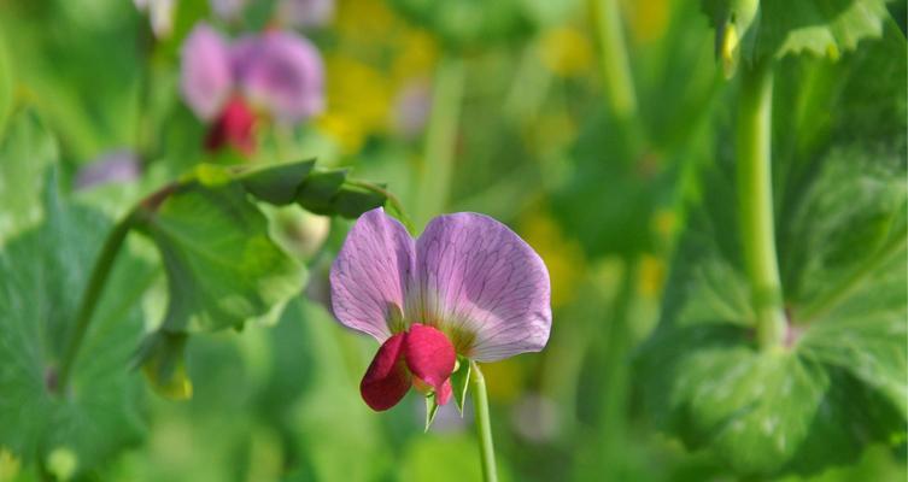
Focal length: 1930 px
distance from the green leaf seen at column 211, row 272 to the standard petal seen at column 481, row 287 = 5.5 centimeters
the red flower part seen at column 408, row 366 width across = 1.3 centimeters
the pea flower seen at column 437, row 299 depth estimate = 24.8 centimeters
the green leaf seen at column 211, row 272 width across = 2.5 centimeters
